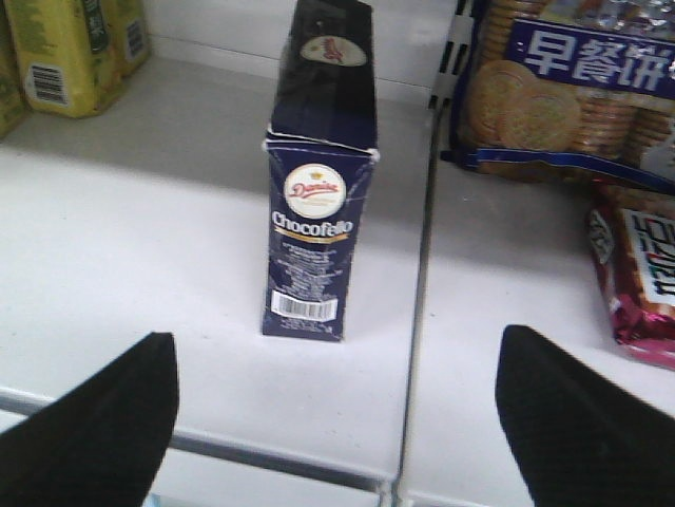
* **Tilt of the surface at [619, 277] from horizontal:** 85 deg
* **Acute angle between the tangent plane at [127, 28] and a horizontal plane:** 88 deg
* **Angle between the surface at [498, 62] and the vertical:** 11 deg
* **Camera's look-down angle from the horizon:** 44 deg
